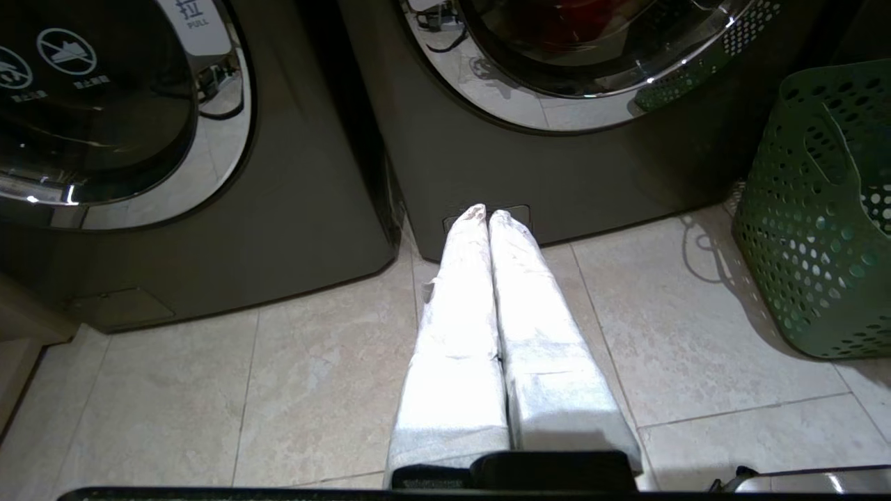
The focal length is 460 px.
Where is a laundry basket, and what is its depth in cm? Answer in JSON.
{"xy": [811, 223], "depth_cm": 61.7}
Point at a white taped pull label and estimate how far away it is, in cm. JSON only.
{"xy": [211, 46], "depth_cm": 55.0}
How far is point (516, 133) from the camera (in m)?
0.703
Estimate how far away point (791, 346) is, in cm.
73.5
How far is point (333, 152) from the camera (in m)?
0.721
